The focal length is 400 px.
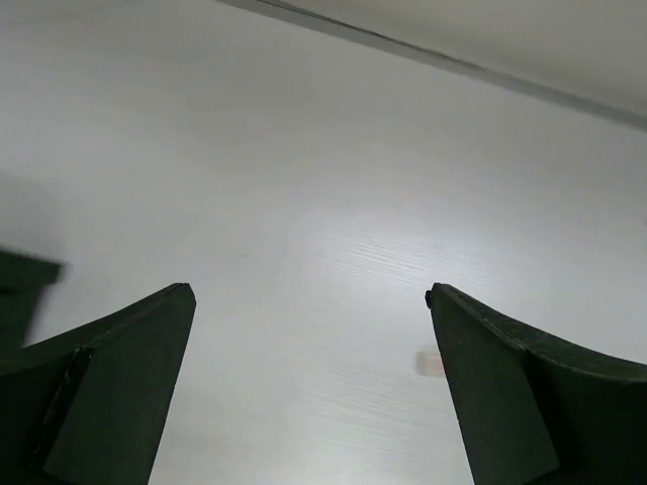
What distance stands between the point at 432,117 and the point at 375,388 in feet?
0.967

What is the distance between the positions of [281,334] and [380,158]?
0.691 ft

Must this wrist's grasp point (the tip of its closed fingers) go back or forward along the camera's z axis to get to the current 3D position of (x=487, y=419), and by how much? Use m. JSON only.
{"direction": "back", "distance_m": 0.051}

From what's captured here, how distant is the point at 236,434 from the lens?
36.3cm

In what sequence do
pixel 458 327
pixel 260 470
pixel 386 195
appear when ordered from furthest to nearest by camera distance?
1. pixel 386 195
2. pixel 260 470
3. pixel 458 327

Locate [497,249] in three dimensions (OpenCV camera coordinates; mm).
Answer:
(183, 1, 420)

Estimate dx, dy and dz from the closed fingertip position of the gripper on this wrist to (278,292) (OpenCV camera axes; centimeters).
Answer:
(-4.1, 2.7, 23.9)

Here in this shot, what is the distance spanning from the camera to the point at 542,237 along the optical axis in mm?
427

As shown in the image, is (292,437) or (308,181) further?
(308,181)

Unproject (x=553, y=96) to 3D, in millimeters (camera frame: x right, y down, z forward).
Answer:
(267, -178, 460)

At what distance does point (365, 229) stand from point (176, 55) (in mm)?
274

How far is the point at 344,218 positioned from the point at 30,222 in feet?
0.994

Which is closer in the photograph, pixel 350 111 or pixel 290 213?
pixel 290 213

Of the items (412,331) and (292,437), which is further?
(412,331)

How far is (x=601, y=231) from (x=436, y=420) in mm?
278

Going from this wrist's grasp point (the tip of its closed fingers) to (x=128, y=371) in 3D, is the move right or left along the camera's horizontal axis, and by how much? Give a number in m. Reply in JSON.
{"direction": "left", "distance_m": 0.045}

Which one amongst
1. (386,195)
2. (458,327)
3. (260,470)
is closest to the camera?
(458,327)

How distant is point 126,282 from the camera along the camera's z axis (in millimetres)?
375

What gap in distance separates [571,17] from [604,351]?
13.44 inches

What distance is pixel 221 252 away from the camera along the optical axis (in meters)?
0.389

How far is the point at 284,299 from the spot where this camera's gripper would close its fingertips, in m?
0.243

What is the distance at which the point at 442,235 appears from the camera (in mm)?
416

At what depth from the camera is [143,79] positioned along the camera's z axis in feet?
1.344

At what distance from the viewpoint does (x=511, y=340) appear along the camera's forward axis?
8.9 cm

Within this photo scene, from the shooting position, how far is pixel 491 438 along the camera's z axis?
0.316 feet

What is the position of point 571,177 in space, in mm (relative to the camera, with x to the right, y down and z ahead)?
(278, -80, 444)

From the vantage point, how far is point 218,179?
40.1 centimetres
